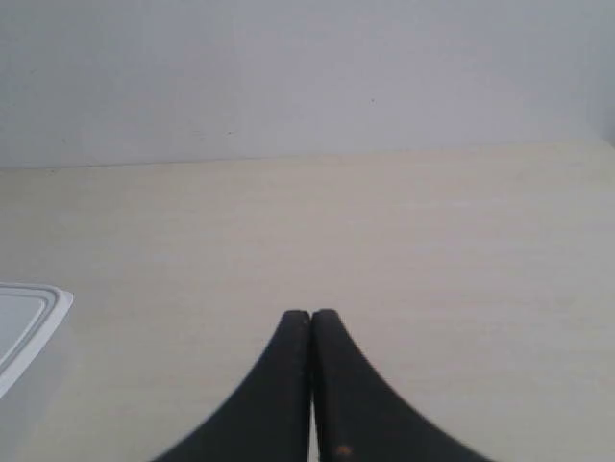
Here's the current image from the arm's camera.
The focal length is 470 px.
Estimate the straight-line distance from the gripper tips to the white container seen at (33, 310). 297 millimetres
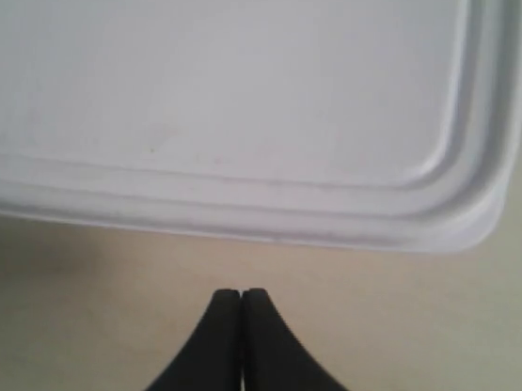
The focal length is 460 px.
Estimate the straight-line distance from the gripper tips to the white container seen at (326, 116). 90 millimetres
